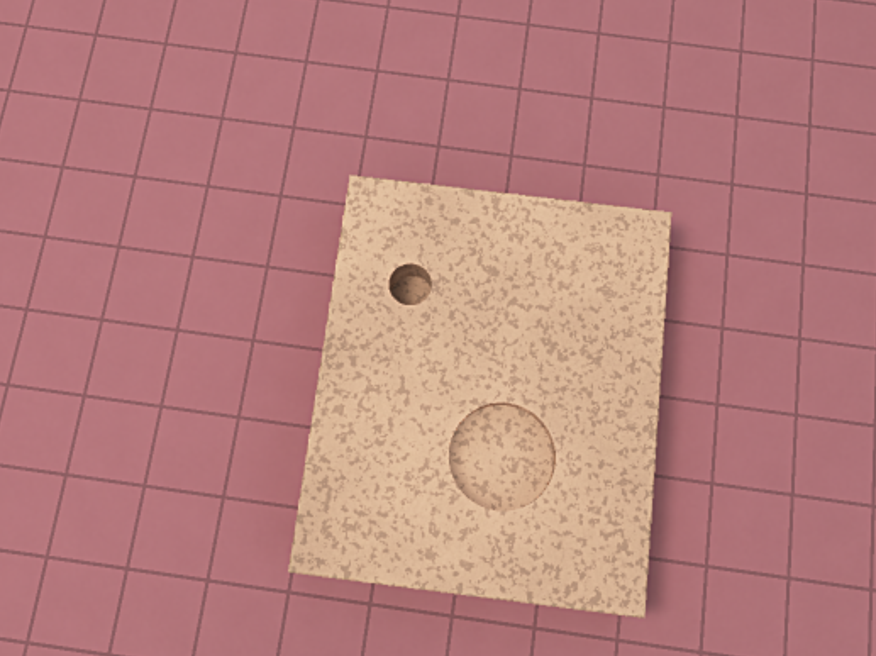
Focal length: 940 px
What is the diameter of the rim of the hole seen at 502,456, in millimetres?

33 mm.

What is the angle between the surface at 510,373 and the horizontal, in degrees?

0°.

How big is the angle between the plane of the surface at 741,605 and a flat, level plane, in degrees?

0°.

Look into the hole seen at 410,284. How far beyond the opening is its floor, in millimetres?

15 mm.

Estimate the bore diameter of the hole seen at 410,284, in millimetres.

14 mm.

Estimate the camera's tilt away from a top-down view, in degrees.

12°.

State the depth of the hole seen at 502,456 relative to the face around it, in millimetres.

6 mm.

